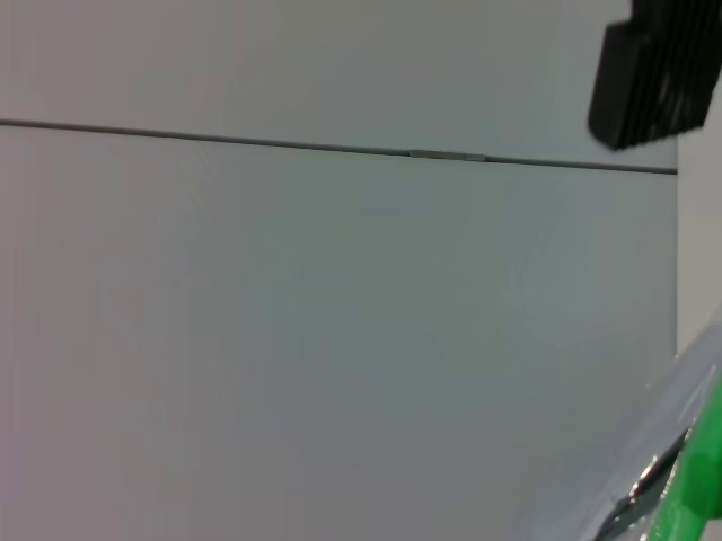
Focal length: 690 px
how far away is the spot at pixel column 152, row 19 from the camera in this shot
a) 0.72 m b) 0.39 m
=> b
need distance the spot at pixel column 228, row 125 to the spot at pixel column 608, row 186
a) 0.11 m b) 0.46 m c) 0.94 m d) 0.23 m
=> d
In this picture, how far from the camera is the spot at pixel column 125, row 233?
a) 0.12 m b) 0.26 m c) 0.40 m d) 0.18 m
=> c
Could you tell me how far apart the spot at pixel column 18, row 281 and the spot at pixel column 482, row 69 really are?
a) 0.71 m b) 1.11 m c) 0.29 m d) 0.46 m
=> c
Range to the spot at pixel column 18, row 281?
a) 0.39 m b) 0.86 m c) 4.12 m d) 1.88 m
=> a
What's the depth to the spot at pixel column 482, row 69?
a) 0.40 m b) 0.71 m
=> a
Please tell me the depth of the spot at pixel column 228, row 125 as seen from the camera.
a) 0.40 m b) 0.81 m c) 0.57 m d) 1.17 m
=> a
